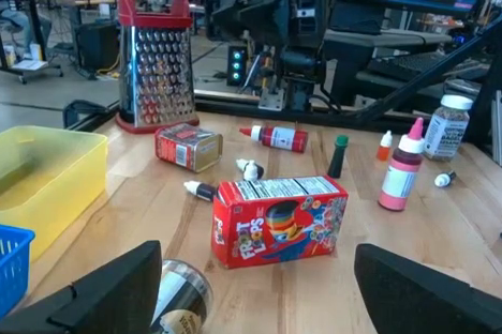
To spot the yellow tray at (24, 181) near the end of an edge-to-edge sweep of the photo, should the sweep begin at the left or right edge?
right

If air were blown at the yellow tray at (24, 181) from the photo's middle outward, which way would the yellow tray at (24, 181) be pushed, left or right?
left

